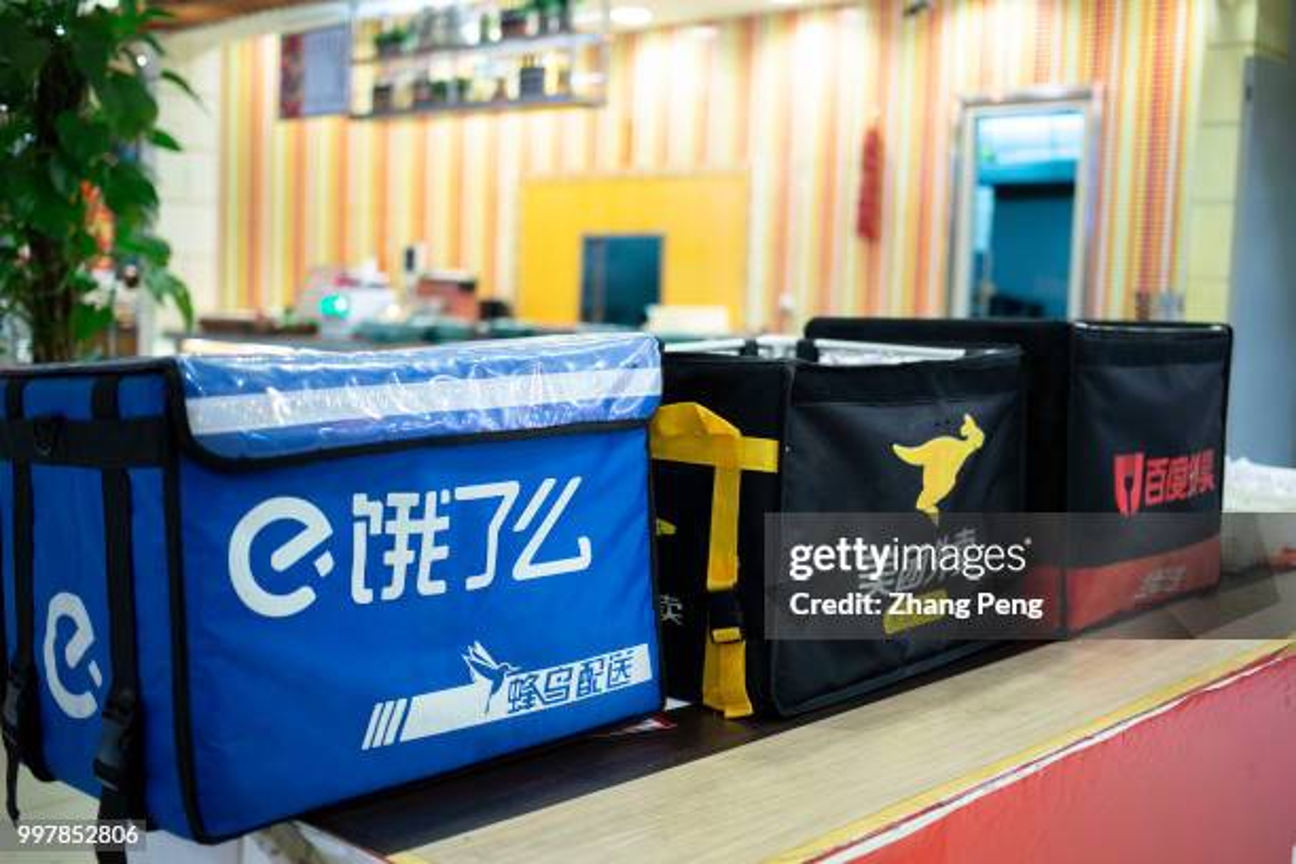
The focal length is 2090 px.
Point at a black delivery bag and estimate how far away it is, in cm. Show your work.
Location: (1108, 450)
Edges: (1011, 322), (1214, 585)
Size in the image = sqrt((1214 - 1011)^2 + (585 - 322)^2) = 332 px
Actual size: about 41.4 cm
Depth = focal length * actual size / size in the image = 2090 * 41.4 / 332 = 260.6 cm
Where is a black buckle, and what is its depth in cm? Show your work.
Location: (117, 742)
Edges: (113, 790), (123, 691)
Size in the image = sqrt((123 - 113)^2 + (790 - 691)^2) = 100 px
Actual size: about 8.7 cm
Depth = focal length * actual size / size in the image = 2090 * 8.7 / 100 = 181.8 cm
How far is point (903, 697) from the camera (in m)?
2.327
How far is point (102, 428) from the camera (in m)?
1.822
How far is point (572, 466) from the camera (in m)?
2.064
